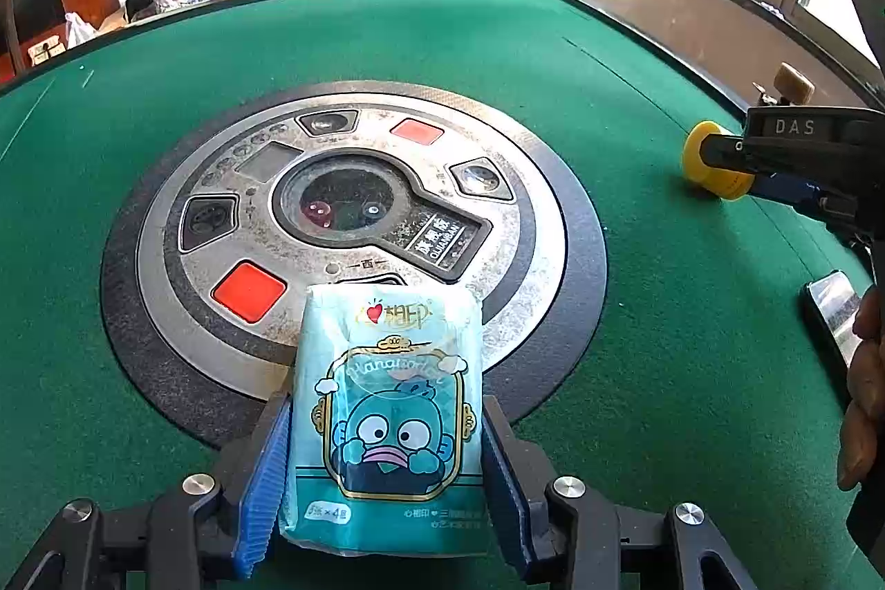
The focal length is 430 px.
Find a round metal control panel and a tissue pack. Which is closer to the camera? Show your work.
Round metal control panel: at (353, 214), depth: about 17.9 cm
Tissue pack: at (391, 421), depth: about 10.3 cm
Compare the depths: 10.3 < 17.9
Closer: tissue pack
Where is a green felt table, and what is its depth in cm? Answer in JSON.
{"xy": [42, 338], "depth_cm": 14.3}
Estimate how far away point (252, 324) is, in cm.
14.8
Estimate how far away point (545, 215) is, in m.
0.181
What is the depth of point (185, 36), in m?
0.335
